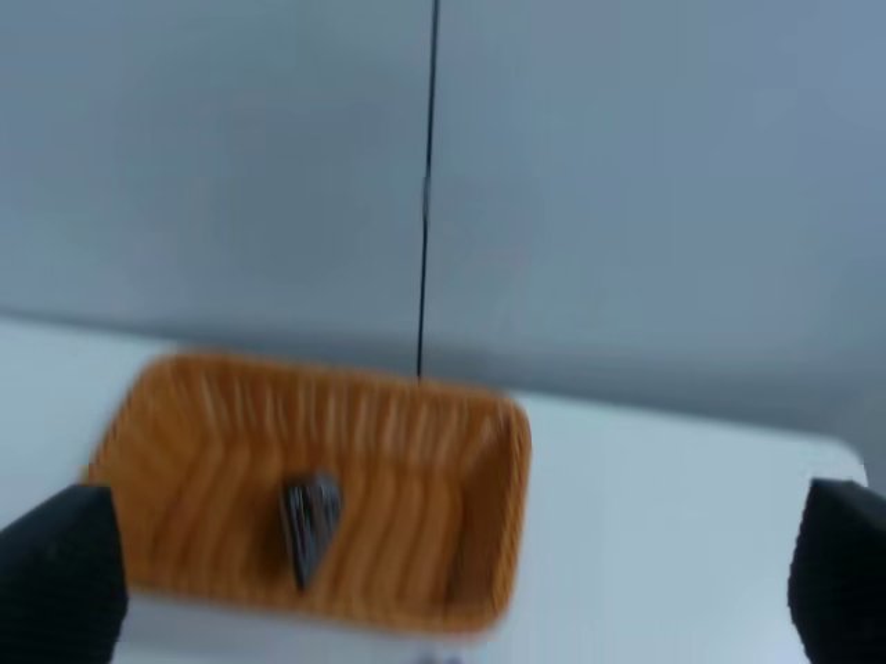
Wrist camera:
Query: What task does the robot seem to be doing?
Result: Probably picking up or placing a small object
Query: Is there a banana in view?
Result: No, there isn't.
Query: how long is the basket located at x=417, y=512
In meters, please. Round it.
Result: 0.29
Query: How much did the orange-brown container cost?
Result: The photo can't show what it cost.
